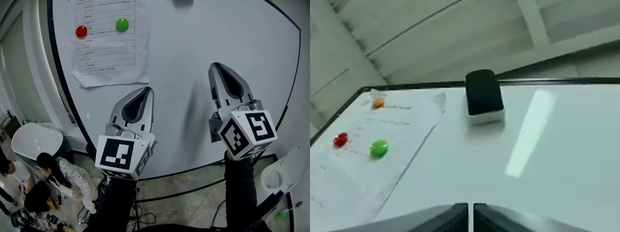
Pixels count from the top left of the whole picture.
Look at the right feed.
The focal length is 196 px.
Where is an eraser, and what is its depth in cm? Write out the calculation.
Location: (484, 93)
Edges: (465, 98), (501, 95)
Size in pixels = √((501 − 465)² + (98 − 95)²) = 36 px
Real size ≈ 5.2 cm
Distance from the camera = focal length × real size / size in pixels = 196 × 5.2 / 36 = 28.3 cm
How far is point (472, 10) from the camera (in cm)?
139.8
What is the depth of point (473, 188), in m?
0.206
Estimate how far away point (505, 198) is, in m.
0.189
